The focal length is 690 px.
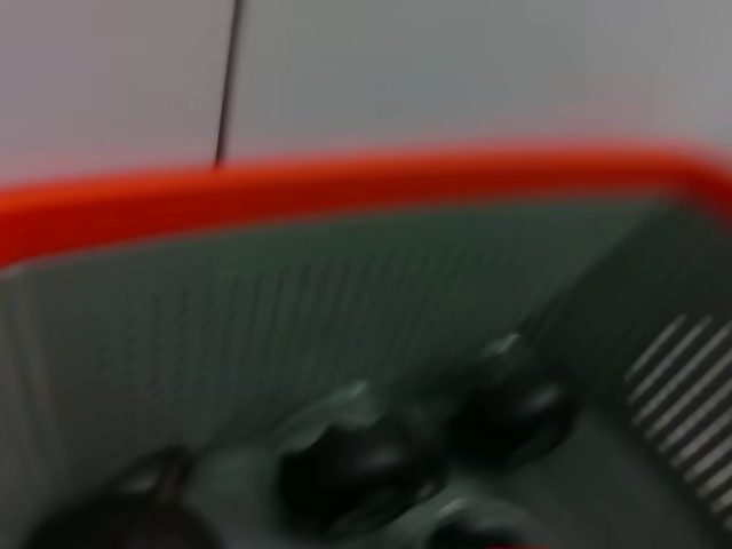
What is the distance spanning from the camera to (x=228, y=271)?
10.51 inches

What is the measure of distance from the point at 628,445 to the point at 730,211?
146 mm

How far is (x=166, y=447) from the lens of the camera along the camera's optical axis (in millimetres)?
337

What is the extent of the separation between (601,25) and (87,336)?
23.2 cm

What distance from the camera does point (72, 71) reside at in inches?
7.66

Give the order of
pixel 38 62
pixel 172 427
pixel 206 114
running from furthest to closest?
pixel 172 427, pixel 206 114, pixel 38 62

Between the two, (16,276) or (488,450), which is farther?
(488,450)

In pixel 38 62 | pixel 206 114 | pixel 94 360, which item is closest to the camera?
pixel 38 62

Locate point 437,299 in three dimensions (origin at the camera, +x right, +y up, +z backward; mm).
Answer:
(39, -10, -343)

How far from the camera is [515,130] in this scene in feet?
0.993

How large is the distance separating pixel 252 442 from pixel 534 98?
0.700 ft

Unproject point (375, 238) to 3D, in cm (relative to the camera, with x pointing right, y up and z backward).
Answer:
(0.7, 1.7, -29.2)

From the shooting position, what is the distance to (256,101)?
0.227 m

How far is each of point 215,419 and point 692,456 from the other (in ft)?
0.823

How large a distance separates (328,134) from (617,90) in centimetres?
14.6

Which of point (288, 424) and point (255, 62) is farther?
point (288, 424)

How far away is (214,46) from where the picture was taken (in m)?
0.208

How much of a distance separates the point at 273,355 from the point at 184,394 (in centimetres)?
4.3

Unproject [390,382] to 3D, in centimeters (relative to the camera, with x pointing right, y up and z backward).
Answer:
(1.8, -5.8, -38.6)

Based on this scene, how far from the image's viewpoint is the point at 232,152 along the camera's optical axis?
0.239m

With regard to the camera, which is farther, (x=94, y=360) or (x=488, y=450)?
(x=488, y=450)

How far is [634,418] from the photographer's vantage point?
39.4 cm

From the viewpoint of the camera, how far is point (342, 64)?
0.233m
